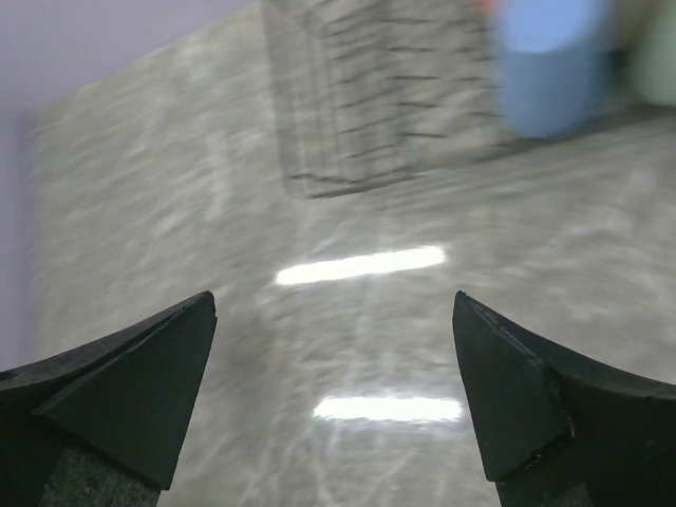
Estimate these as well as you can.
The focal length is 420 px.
Right now, the blue cup near x=554, y=64 is 9.3 inches from the gripper tips.
For the fingers to line up with the pale green cup near x=656, y=57, the hand should shift 9.6 inches right.
The pale green cup near x=656, y=57 has a depth from the camera of 12.6 inches.
